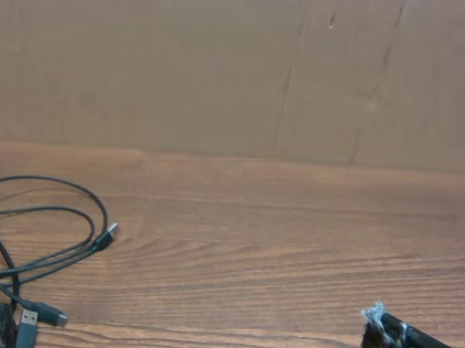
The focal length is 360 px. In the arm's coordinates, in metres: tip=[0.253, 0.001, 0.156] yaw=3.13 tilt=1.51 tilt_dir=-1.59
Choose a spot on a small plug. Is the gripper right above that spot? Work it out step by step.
Small plug: at (30, 319)
Going straight down, the gripper lands: below the image
Gap right in the image: about -0.115 m
Gap up in the image: about 0.130 m
Image right, in the arm's axes = (cos(yaw), sin(yaw)) = (cos(3.13), sin(3.13)) = (-1.000, 0.012)
Image up, in the arm's axes = (-sin(yaw), cos(yaw)) = (-0.012, -1.000)
Move = gap right * image right + gap up * image up = -0.115 * (-1.000, 0.012) + 0.130 * (-0.012, -1.000) = (0.113, -0.131) m
Target = tip + move = (0.253, 0.001) + (0.113, -0.131) = (0.366, -0.130) m
Distance to move = sqrt(0.113^2 + (-0.131)^2) = 0.173 m
Lined up (within 0.02 m)? 0.173 >= 0.02, so no
